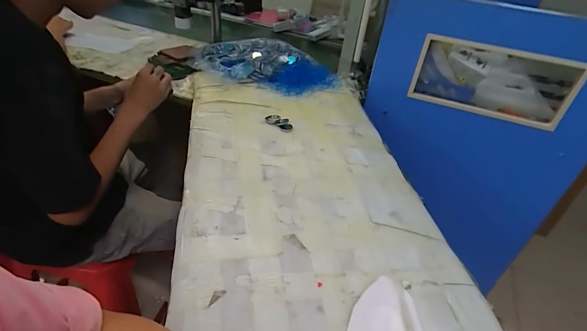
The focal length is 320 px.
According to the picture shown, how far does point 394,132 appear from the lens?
39.41 inches

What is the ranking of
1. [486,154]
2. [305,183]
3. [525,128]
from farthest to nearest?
[486,154]
[525,128]
[305,183]

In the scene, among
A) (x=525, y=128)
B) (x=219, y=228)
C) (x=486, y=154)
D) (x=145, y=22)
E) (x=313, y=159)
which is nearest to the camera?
(x=219, y=228)

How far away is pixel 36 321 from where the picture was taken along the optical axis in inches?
10.03

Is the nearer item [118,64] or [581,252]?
[118,64]

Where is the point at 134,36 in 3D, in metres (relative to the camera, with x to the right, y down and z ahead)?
(-0.610, -0.492, 1.243)

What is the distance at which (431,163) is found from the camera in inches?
40.17

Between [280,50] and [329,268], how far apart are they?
2.347ft

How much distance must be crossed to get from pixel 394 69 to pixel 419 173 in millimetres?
341

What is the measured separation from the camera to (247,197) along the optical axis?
56.9cm

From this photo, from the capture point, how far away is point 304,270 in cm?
47.1

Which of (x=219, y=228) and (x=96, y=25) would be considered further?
(x=96, y=25)

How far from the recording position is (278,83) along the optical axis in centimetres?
90.9

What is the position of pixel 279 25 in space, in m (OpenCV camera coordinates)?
(-0.061, -0.632, 1.470)

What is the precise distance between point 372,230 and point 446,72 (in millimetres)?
572

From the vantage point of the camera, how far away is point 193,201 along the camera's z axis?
55.1 centimetres

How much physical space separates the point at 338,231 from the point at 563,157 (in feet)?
2.34

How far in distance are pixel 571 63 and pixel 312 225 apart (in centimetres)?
76.3

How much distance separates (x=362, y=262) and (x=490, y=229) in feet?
2.45

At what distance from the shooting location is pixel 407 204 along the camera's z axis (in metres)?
0.60

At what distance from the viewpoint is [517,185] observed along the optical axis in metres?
0.94

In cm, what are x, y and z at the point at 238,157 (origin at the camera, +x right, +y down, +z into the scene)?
(-10.9, -1.5, 64.7)

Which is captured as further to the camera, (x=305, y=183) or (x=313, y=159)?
(x=313, y=159)
